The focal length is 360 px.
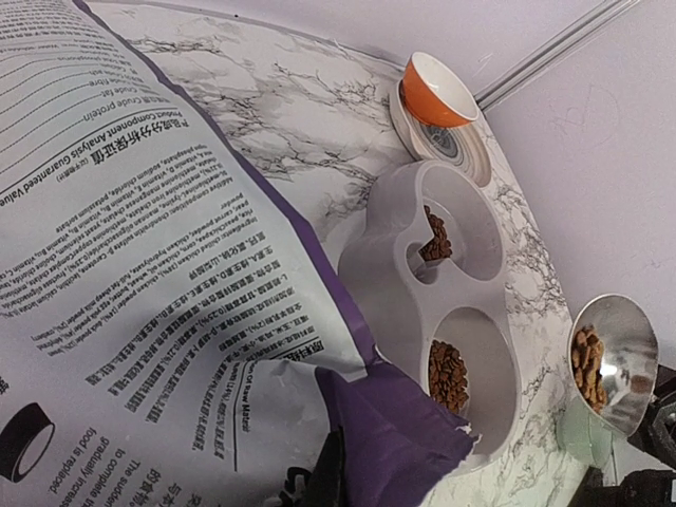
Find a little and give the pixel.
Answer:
(436, 240)

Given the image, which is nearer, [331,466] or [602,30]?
[331,466]

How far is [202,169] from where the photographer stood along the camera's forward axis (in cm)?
11.2

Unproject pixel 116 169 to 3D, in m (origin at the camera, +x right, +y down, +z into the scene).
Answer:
(-0.071, -0.028, 0.093)

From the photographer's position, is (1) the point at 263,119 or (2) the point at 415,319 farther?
(1) the point at 263,119

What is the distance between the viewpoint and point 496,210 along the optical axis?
0.49 meters

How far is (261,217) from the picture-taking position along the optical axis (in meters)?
0.12

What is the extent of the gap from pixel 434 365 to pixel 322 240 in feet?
0.47

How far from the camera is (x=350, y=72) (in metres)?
0.41

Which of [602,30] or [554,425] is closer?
[554,425]

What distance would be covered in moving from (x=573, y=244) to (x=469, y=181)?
36.6 centimetres

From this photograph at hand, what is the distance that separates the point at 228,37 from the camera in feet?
1.02

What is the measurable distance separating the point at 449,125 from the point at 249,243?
375 millimetres

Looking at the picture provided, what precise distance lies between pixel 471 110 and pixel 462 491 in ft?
1.46

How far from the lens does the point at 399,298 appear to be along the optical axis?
246 millimetres

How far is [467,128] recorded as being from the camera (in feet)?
1.66

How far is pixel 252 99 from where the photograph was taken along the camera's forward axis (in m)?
0.30

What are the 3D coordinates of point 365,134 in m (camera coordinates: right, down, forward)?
(0.023, -0.138, 0.373)
